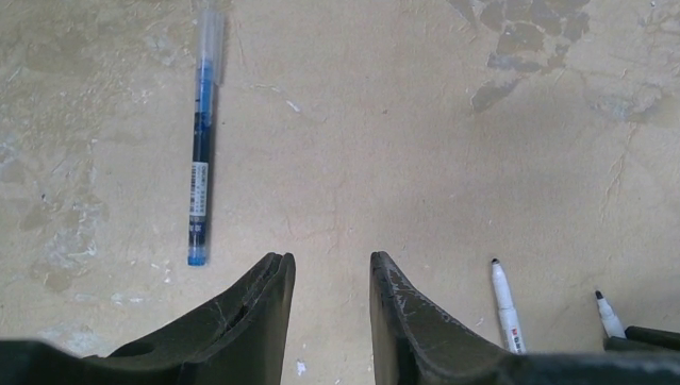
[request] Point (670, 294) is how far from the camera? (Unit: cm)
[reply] Around 27.3 cm.
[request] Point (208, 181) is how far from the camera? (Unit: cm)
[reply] Around 26.4 cm.
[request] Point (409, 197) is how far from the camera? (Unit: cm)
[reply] Around 26.8 cm.
